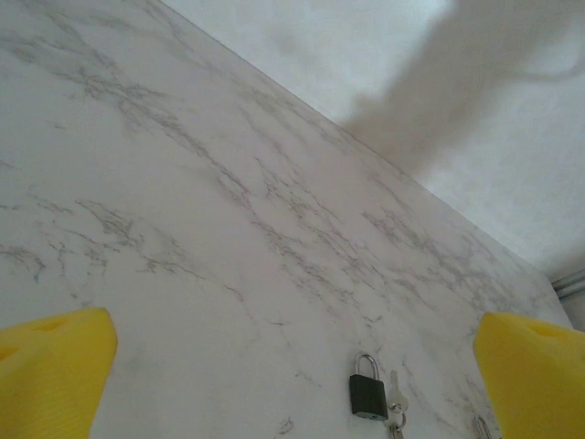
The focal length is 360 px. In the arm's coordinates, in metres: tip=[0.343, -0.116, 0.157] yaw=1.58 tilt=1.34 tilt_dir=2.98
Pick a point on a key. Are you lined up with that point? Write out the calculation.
Key: at (397, 400)
Going straight down, the gripper lands at: (125, 434)
Offset right in the picture ≈ 0.212 m
Offset up in the picture ≈ 0.056 m
Picture right, in the arm's axes = (cos(yaw), sin(yaw)) = (cos(1.58), sin(1.58)) = (-0.009, 1.000)
Picture up, in the arm's axes = (-sin(yaw), cos(yaw)) = (-1.000, -0.009)
Move = offset right × picture right + offset up × picture up = 0.212 × (-0.009, 1.000) + 0.056 × (-1.000, -0.009) = (-0.058, 0.211) m
Target = tip + move = (0.343, -0.116) + (-0.058, 0.211) = (0.285, 0.095) m
Length of the move = √((-0.058)² + 0.211²) = 0.219 m
Lined up (within 0.02 m)? 0.219 ≥ 0.02, so no
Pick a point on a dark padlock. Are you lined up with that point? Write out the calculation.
Dark padlock: at (366, 390)
Going straight down, the gripper lands at: (125, 434)
Offset right in the picture ≈ 0.165 m
Offset up in the picture ≈ 0.051 m
Picture right, in the arm's axes = (cos(yaw), sin(yaw)) = (cos(1.58), sin(1.58)) = (-0.009, 1.000)
Picture up, in the arm's axes = (-sin(yaw), cos(yaw)) = (-1.000, -0.009)
Move = offset right × picture right + offset up × picture up = 0.165 × (-0.009, 1.000) + 0.051 × (-1.000, -0.009) = (-0.052, 0.165) m
Target = tip + move = (0.343, -0.116) + (-0.052, 0.165) = (0.291, 0.049) m
Length of the move = √((-0.052)² + 0.165²) = 0.173 m
Lined up (within 0.02 m)? 0.173 ≥ 0.02, so no
